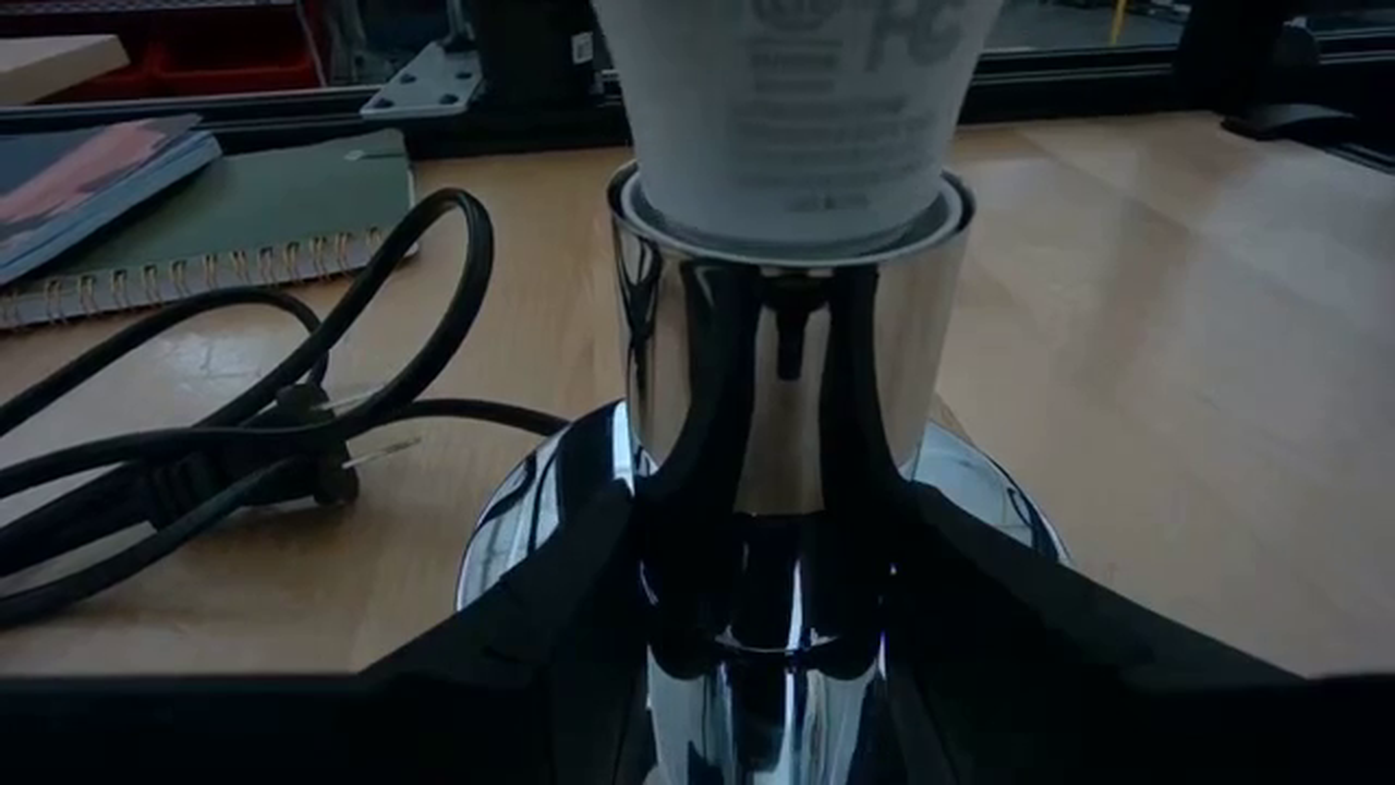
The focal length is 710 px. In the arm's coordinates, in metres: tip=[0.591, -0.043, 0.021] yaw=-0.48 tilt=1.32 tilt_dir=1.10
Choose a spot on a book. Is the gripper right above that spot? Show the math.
Book: at (208, 219)
Going straight down, the gripper lands at: (762, 701)
Offset right in the picture ~ -0.225 m
Offset up in the picture ~ 0.212 m
Picture right, in the arm's axes = (cos(yaw), sin(yaw)) = (cos(-0.48), sin(-0.48)) = (0.887, -0.462)
Picture up, in the arm's axes = (-sin(yaw), cos(yaw)) = (0.462, 0.887)
Move = offset right * picture right + offset up * picture up = -0.225 * (0.887, -0.462) + 0.212 * (0.462, 0.887) = (-0.102, 0.292) m
Goal = tip + move = (0.591, -0.043) + (-0.102, 0.292) = (0.489, 0.249) m
Length of the move = sqrt((-0.102)**2 + 0.292**2) = 0.309 m
Lined up (within 0.02 m)? 0.309 >= 0.02, so no
